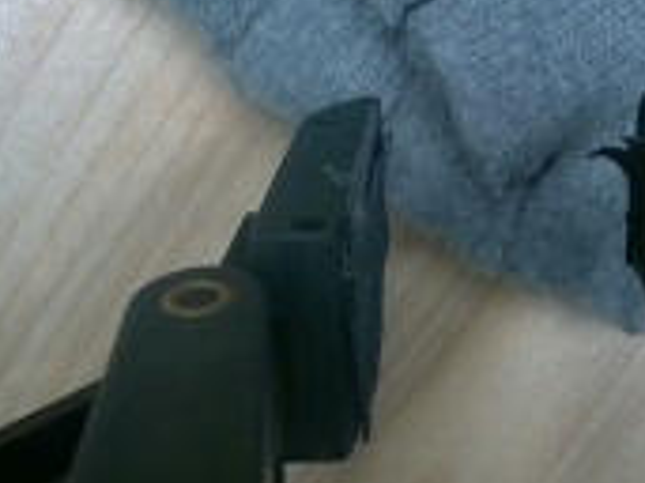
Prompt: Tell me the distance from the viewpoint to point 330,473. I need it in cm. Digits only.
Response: 12

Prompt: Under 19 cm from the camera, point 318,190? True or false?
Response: true

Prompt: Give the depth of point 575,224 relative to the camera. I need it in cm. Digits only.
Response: 10

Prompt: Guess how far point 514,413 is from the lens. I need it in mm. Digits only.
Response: 124

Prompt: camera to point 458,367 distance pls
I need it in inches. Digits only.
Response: 5

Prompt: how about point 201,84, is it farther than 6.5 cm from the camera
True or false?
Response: true

